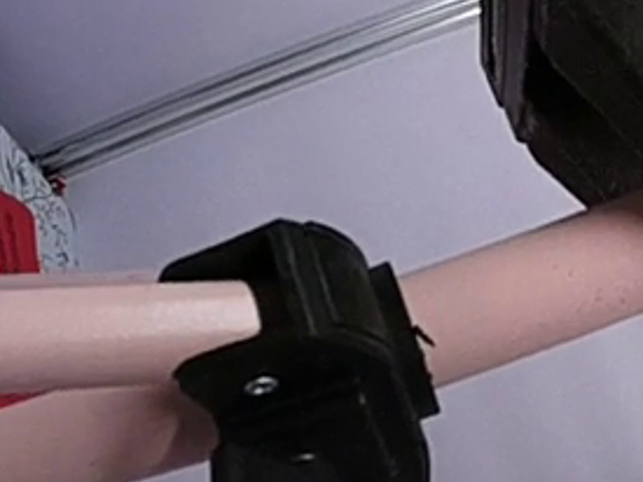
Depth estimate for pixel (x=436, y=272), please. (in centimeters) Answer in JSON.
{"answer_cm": 11.8}
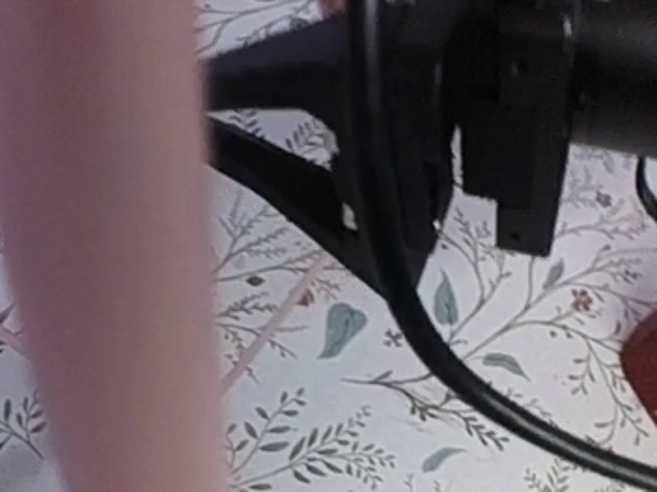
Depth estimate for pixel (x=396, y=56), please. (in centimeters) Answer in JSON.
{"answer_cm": 10.0}
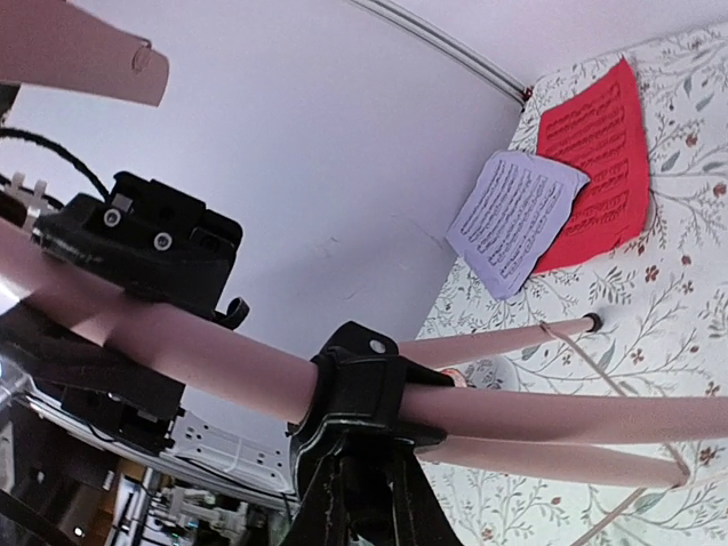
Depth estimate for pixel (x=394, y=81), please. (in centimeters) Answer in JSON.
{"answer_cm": 66.8}
